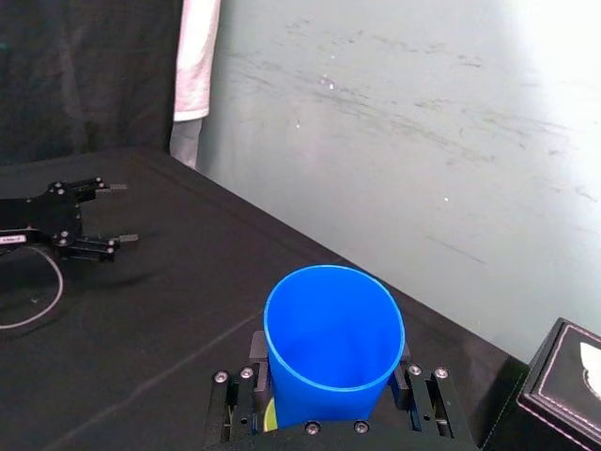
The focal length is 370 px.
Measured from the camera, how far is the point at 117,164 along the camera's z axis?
0.76 metres

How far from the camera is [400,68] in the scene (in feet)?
2.28

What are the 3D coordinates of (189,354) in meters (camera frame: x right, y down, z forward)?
(-0.120, 0.128, 0.383)

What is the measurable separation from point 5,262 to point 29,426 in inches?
9.97

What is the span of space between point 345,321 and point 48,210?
0.34 meters

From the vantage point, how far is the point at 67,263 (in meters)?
0.48

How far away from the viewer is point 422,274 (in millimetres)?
792

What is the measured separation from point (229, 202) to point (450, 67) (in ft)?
1.49

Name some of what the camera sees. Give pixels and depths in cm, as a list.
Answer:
- blue cup (334,340): 19.1 cm

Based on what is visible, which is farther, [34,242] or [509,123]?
[509,123]

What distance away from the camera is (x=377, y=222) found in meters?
0.83

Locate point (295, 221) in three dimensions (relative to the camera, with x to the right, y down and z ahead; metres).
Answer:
(-0.025, -0.028, 1.027)

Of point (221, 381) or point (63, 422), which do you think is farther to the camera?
point (63, 422)

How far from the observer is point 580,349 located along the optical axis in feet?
1.06

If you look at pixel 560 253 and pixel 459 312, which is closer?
pixel 560 253

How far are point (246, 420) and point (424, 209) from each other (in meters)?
0.67

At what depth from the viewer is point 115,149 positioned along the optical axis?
82.1 centimetres

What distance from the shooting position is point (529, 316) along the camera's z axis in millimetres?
662
